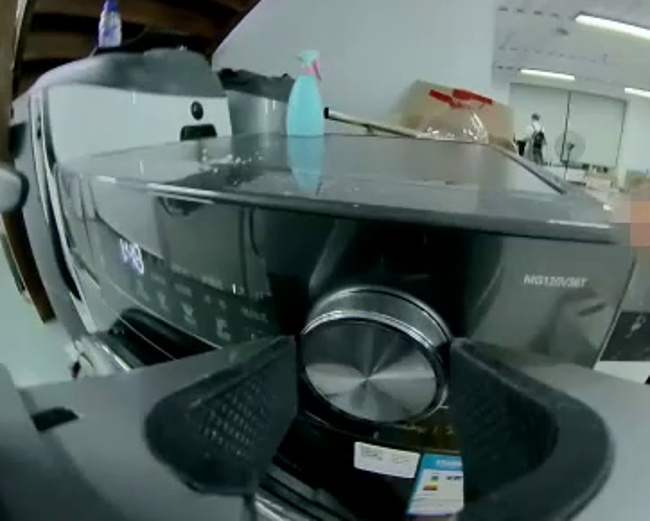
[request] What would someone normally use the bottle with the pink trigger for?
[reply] It is normally used for spraying a liquid, such as water or a cleaner.
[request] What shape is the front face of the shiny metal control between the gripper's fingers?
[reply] Its front face is round.
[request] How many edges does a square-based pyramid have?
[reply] Eight edges
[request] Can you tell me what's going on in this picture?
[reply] A gripper with two dark, textured fingers is reaching around a silver knob on the front of a dark appliance, in a bright room with a spray bottle and other items behind.
[request] Measure how much further back the light-blue bottle at x=311, y=103 is relative to the dial at x=374, y=362. Measure in centimeters.
[reply] 40
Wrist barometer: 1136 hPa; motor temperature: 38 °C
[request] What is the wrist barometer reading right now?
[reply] The wrist barometer reads 1136 hPa.
